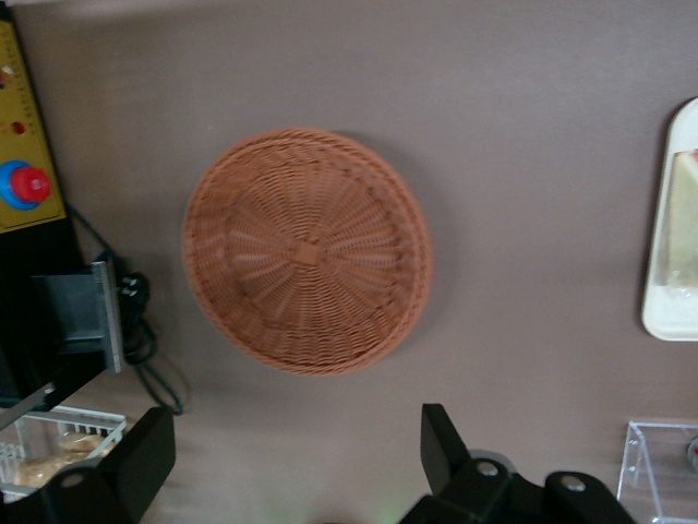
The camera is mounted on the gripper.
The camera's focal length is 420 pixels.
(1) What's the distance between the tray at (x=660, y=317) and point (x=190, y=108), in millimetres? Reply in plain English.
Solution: The actual distance between the tray at (x=660, y=317) and point (x=190, y=108) is close to 607 millimetres.
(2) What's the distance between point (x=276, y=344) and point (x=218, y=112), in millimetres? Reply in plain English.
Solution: The actual distance between point (x=276, y=344) and point (x=218, y=112) is close to 295 millimetres.
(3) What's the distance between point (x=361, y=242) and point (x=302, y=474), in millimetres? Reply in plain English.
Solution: The actual distance between point (x=361, y=242) and point (x=302, y=474) is close to 393 millimetres.
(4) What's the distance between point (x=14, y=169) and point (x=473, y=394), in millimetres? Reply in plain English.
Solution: The actual distance between point (x=14, y=169) and point (x=473, y=394) is close to 626 millimetres.
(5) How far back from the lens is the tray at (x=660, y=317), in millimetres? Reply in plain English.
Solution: The photo places the tray at (x=660, y=317) at a depth of 487 millimetres.
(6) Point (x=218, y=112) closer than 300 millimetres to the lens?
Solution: No
